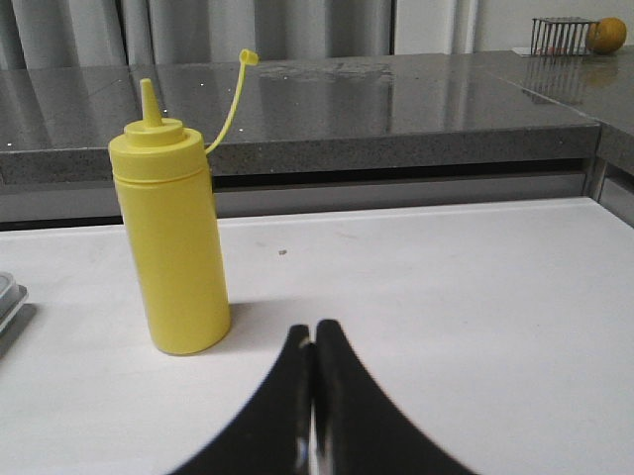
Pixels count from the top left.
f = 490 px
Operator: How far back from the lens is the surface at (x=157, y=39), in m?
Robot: 1.066 meters.
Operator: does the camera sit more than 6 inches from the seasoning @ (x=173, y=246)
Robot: Yes.
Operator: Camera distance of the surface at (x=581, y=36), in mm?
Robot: 1043 millimeters.
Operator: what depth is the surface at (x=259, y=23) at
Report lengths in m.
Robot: 1.081 meters.
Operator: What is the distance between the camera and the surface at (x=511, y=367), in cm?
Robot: 36.1 centimeters.
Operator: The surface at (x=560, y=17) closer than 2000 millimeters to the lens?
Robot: Yes.
